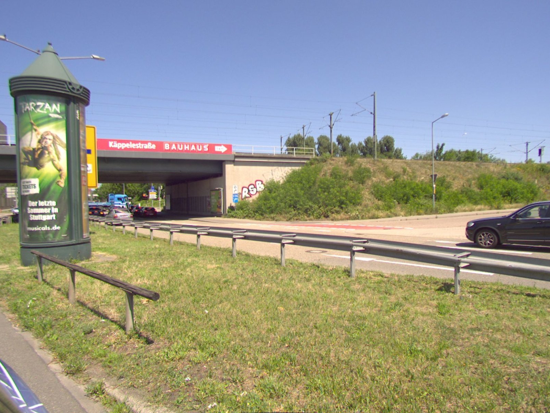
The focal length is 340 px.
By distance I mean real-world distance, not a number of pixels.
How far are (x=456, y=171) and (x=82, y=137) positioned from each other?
47.5 m

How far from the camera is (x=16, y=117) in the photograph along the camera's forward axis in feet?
27.3

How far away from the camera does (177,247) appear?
12091 millimetres

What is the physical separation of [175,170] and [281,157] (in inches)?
467

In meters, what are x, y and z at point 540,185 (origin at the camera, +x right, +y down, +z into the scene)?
(34.81, -2.66, 44.44)

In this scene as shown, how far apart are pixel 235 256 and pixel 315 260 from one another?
7.53ft

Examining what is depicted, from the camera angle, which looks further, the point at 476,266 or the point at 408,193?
the point at 408,193

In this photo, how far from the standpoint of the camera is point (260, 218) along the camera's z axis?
3278cm

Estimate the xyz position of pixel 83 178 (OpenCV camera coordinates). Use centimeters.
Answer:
(-494, -71, 893)

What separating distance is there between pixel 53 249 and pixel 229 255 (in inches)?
169

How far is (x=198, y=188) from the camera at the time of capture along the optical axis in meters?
45.9

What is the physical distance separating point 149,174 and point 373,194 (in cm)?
2391

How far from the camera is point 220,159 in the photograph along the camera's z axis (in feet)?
121

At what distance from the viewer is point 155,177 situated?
4167cm

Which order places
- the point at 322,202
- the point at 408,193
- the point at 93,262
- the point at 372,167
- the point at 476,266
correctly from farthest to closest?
the point at 372,167
the point at 408,193
the point at 322,202
the point at 93,262
the point at 476,266

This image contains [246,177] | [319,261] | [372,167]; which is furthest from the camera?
[372,167]

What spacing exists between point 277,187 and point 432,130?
15.6 meters

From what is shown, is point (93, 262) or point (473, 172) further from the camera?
point (473, 172)

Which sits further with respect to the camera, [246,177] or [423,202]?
[246,177]

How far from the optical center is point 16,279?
669 centimetres

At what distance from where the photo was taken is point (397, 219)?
2883 cm

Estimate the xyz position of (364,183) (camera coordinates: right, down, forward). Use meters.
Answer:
(9.64, -2.41, 36.54)

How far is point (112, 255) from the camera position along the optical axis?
9702mm
